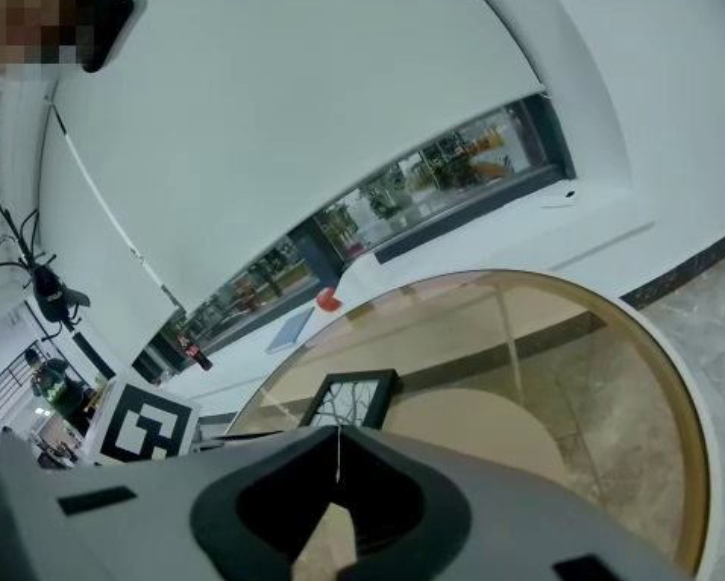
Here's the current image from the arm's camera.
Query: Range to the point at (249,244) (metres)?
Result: approx. 0.783 m
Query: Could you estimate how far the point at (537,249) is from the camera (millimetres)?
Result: approx. 467 mm
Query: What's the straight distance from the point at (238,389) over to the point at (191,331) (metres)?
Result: approx. 0.887 m
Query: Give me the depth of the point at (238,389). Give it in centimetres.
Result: approx. 92.2 cm
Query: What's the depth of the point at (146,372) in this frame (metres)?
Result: approx. 1.841 m
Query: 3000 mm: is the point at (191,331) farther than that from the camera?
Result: no
